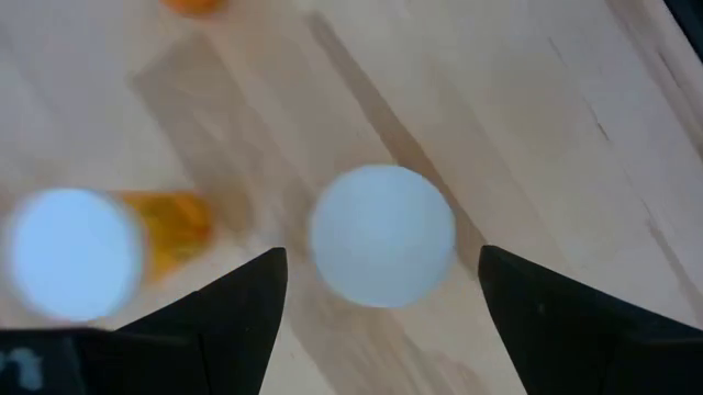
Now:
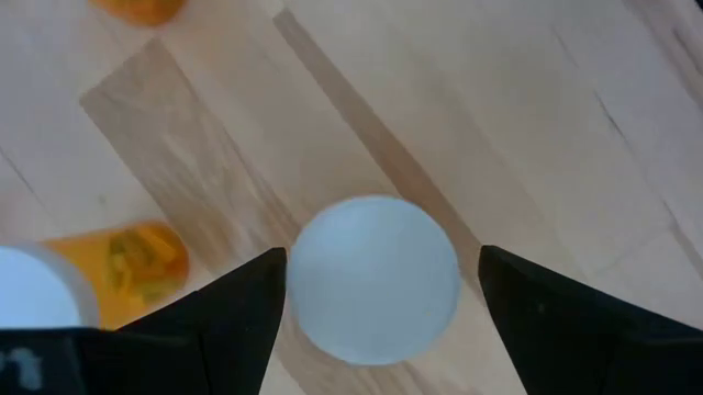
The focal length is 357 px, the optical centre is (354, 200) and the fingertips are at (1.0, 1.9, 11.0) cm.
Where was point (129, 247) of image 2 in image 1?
[163, 212]
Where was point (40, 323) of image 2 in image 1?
[93, 275]
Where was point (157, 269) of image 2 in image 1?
[189, 232]
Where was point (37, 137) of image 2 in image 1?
[87, 109]
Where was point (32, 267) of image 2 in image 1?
[96, 212]
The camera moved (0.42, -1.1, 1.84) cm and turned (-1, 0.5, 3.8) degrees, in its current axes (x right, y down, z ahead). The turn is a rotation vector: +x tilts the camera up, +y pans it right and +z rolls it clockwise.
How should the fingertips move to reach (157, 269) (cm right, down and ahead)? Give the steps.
In image 1: (189, 232)
Lens distortion: small
With the camera's turn undone = (189, 232) rotated by (1, -0.5, -3.8) degrees = (188, 237)
Parallax in y = 237 - 269 = -32 px
Pixels from centre = 237 - 200 = 37 px
Depth = (focal length * move down - pixels from centre * move ahead) / parallax = (357 * (-1.1) - 37 * 1.84) / (-32) = (-392.7 - 68.08) / (-32) = -460.78 / (-32) = 14.4 cm
Right of the camera = (x - centre x) * depth / focal length = (157 - 354) * 14.4 / 357 = -7.9 cm
Down from the camera = (y - centre y) * depth / focal length = (269 - 200) * 14.4 / 357 = 2.8 cm
From the fingertips = (right, down, depth) - fingertips = (-7.9, 2.8, 14.4) - (1.0, 1.9, 11.0) = (-8.9, 0.9, 3.4) cm
Between the fingers? no
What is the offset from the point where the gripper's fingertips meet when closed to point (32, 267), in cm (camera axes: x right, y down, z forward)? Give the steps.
In image 1: (96, 212)
Lens distortion: small
With the camera's turn undone = (96, 212) rotated by (1, -0.5, -3.8) degrees = (93, 223)
Parallax in x = 93 - 32 = 61 px
Pixels from centre = 93 - 354 = -261 px
Depth = (focal length * move right - pixels from centre * move ahead) / parallax = (357 * 0.42 - (-261) * 1.84) / 61 = (149.94 - (-480.24)) / 61 = 630.18 / 61 = 10.3 cm
Right of the camera = (x - centre x) * depth / focal length = (32 - 354) * 10.3 / 357 = -9.3 cm
Down from the camera = (y - centre y) * depth / focal length = (267 - 200) * 10.3 / 357 = 1.9 cm
From the fingertips = (right, down, depth) - fingertips = (-9.3, 1.9, 10.3) - (1.0, 1.9, 11.0) = (-10.3, 0.0, -0.7) cm
Between the fingers? no
